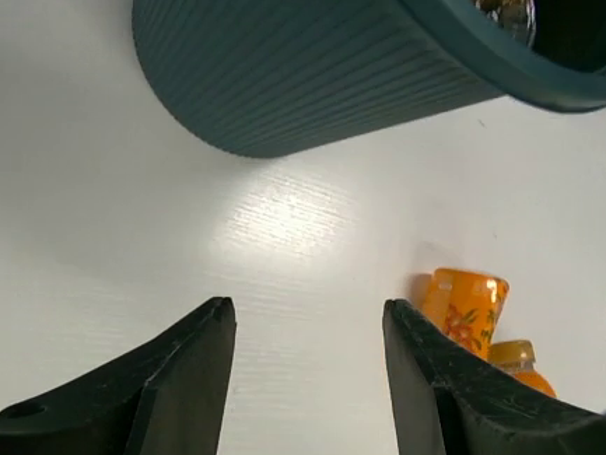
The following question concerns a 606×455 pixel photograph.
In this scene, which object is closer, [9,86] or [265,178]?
[9,86]

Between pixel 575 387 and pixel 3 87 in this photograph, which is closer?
pixel 3 87

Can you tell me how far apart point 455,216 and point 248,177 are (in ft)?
0.66

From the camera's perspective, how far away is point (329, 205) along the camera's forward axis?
1.377ft

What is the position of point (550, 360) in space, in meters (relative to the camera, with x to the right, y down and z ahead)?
(0.249, 0.134, 0.533)

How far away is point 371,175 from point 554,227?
244 mm

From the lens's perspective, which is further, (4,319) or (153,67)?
(153,67)

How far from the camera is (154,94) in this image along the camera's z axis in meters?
0.36

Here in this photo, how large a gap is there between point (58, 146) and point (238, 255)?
0.13 meters

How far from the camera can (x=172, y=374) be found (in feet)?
0.31

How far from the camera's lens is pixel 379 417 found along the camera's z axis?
1.377 feet

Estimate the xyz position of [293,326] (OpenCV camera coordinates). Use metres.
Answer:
(-0.007, 0.071, 0.392)

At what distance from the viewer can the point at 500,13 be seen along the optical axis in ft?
0.79

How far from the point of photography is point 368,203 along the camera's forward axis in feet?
1.44

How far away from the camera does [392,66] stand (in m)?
0.20

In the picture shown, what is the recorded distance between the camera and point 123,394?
0.271 feet

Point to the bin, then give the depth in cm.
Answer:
(339,46), 20.6 cm

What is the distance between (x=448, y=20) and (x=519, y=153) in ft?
1.41
